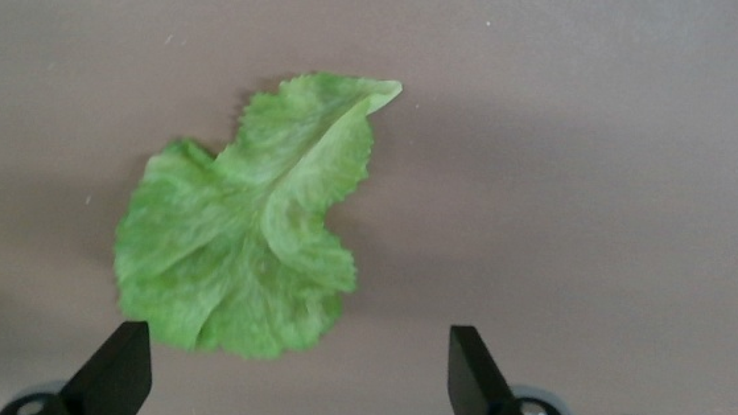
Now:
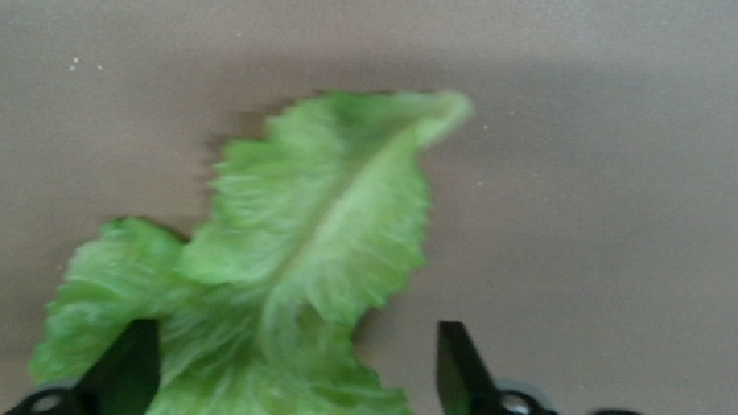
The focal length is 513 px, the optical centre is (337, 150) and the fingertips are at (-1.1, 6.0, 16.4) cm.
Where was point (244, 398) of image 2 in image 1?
[242, 268]
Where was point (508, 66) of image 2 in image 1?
[433, 69]
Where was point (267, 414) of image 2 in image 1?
[256, 279]
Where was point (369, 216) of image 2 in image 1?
[336, 148]
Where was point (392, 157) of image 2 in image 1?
[354, 114]
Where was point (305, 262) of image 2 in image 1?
[294, 176]
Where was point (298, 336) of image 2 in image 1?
[285, 223]
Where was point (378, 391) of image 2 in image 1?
[331, 261]
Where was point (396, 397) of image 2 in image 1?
[346, 264]
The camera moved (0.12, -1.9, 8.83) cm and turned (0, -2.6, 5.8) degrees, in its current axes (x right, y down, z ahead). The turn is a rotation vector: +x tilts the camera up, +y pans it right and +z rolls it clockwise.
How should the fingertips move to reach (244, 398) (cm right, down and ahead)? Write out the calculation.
In image 1: (242, 268)
Lens distortion: small
Without the rotation = (242, 268) rotated by (0, 2.6, -5.8) degrees = (278, 275)
Parallax in y = 275 − 398 = -123 px
Pixels from centre = 275 − 150 = 125 px
Depth = (focal length × move down − pixels from centre × move ahead) ÷ parallax = (513 × (-1.9) − 125 × 8.83) ÷ (-123) = (-974.7 − 1103.75) ÷ (-123) = -2078.45 ÷ (-123) = 16.9 cm
Right of the camera = (x − centre x) × depth ÷ focal length = (244 − 337) × 16.9 ÷ 513 = -3.1 cm
Down from the camera = (y − centre y) × depth ÷ focal length = (398 − 150) × 16.9 ÷ 513 = 8.2 cm
Offset = (right, down, depth) − fingertips = (-3.1, 8.2, 16.9) − (-1.1, 6.0, 16.4) = (-2.0, 2.2, 0.5) cm
Would closing now pinch that exact spot? no
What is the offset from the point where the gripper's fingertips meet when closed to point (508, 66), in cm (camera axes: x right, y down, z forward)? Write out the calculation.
In image 1: (433, 69)
Lens distortion: small
Without the rotation = (433, 69) rotated by (0, 2.6, -5.8) degrees = (448, 58)
Parallax in x = 448 − 508 = -60 px
Pixels from centre = 448 − 337 = 111 px
Depth = (focal length × move right − pixels from centre × move ahead) ÷ parallax = (513 × 0.12 − 111 × 8.83) ÷ (-60) = (61.56 − 980.13) ÷ (-60) = -918.57 ÷ (-60) = 15.3 cm
Right of the camera = (x − centre x) × depth ÷ focal length = (508 − 337) × 15.3 ÷ 513 = 5.1 cm
Down from the camera = (y − centre y) × depth ÷ focal length = (66 − 150) × 15.3 ÷ 513 = -2.5 cm
Offset = (right, down, depth) − fingertips = (5.1, -2.5, 15.3) − (-1.1, 6.0, 16.4) = (6.2, -8.5, -1.1) cm
Would closing now pinch that exact spot? no
